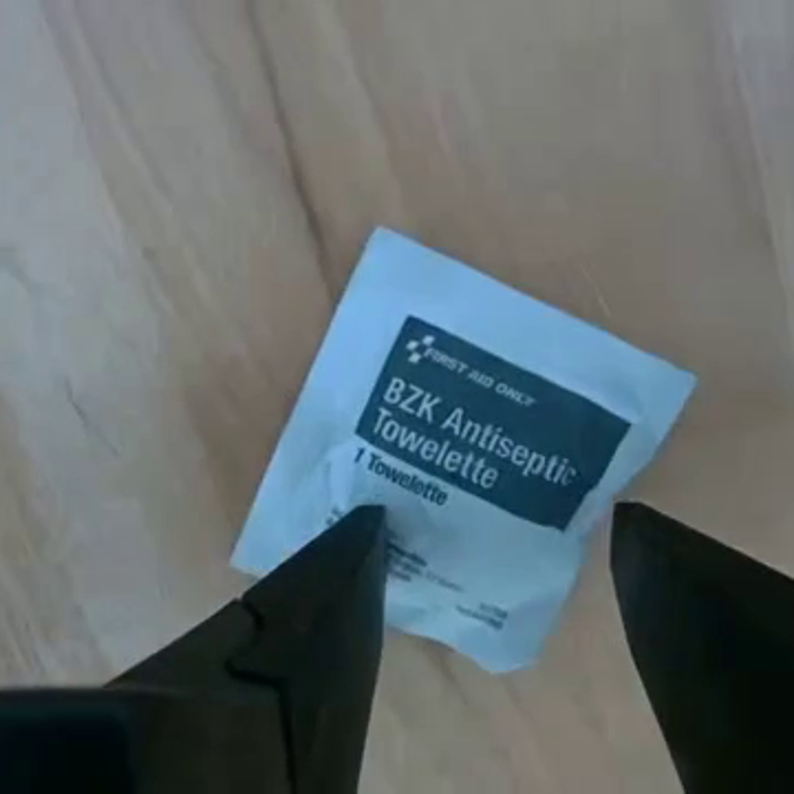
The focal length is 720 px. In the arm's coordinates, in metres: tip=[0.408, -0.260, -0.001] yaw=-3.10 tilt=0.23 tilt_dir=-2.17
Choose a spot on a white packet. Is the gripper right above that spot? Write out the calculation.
White packet: at (486, 415)
Going straight down, the gripper lands at: (491, 528)
Error right in the image: about -0.002 m
Error up in the image: about 0.019 m
Image right, in the arm's axes = (cos(yaw), sin(yaw)) = (cos(-3.10), sin(-3.10)) = (-0.999, -0.042)
Image up, in the arm's axes = (-sin(yaw), cos(yaw)) = (0.042, -0.999)
Move = error right * image right + error up * image up = -0.002 * (-0.999, -0.042) + 0.019 * (0.042, -0.999) = (0.003, -0.019) m
Goal = tip + move = (0.408, -0.260) + (0.003, -0.019) = (0.411, -0.279) m
Length of the move = sqrt(0.003^2 + (-0.019)^2) = 0.019 m
Lined up (within 0.02 m)? 0.019 < 0.02, so yes
